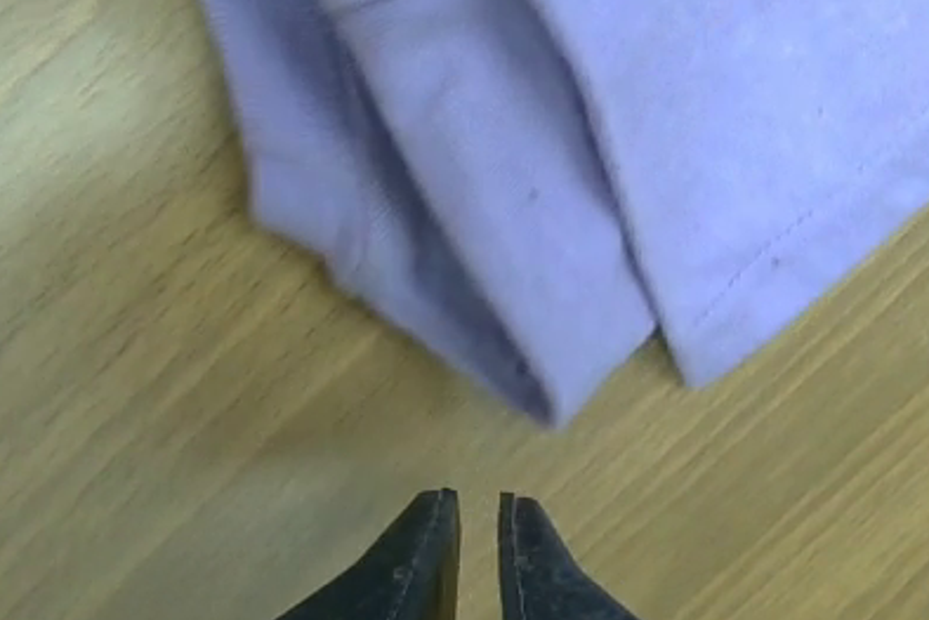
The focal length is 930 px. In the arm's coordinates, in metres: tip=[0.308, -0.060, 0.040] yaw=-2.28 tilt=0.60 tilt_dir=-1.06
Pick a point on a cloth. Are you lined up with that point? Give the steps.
Cloth: at (746, 43)
Going straight down, the gripper lands at: (447, 445)
Error right in the picture ≈ 0.049 m
Error up in the picture ≈ 0.071 m
Picture right, in the arm's axes = (cos(yaw), sin(yaw)) = (cos(-2.28), sin(-2.28)) = (-0.651, -0.759)
Picture up, in the arm's axes = (-sin(yaw), cos(yaw)) = (0.759, -0.651)
Move = error right × picture right + error up × picture up = 0.049 × (-0.651, -0.759) + 0.071 × (0.759, -0.651) = (0.022, -0.083) m
Goal = tip + move = (0.308, -0.060) + (0.022, -0.083) = (0.330, -0.143) m
Length of the move = √(0.022² + (-0.083)²) = 0.086 m
Lined up (within 0.02 m)? 0.086 ≥ 0.02, so no
